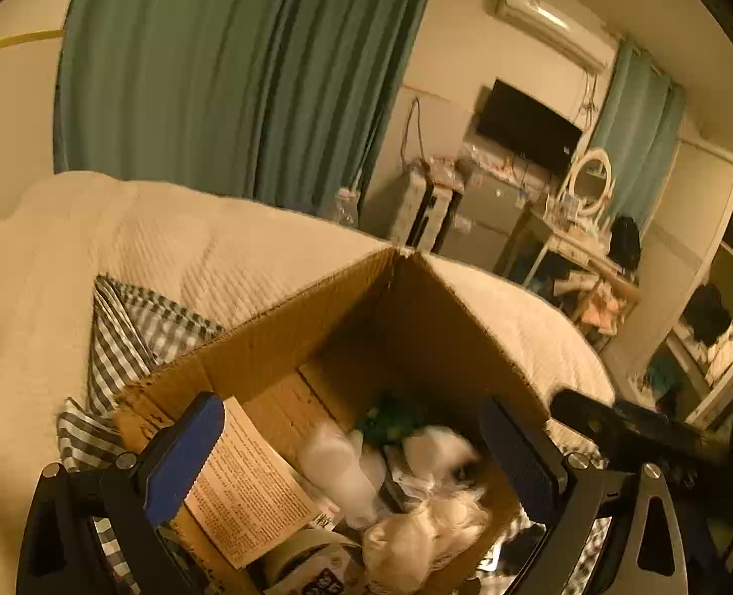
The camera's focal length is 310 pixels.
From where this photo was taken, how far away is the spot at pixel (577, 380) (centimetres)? Maybe 44.1 cm.
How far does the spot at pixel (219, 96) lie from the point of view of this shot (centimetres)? 129.2 cm.
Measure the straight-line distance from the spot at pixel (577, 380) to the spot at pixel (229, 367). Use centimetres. It's about 53.4 cm.
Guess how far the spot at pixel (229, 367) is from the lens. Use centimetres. Close to 21.2 cm.
